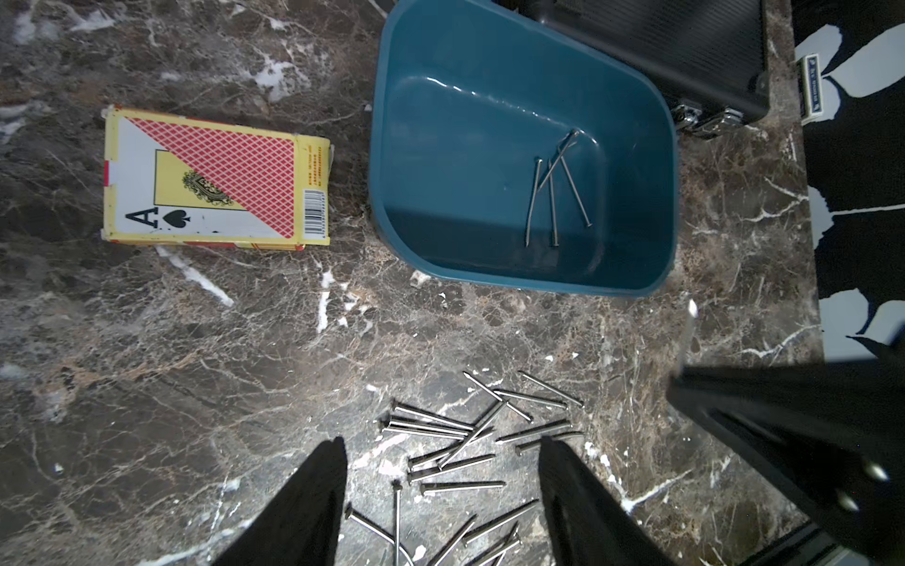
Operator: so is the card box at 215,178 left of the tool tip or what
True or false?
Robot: true
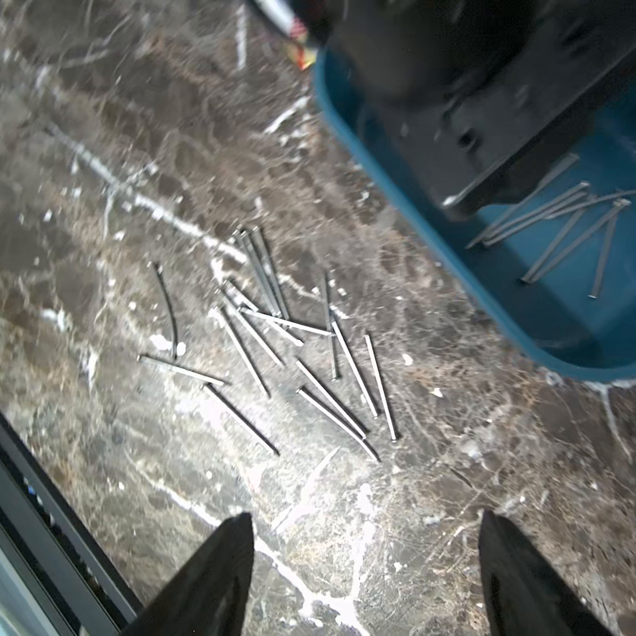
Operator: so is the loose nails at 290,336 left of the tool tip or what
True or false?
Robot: true
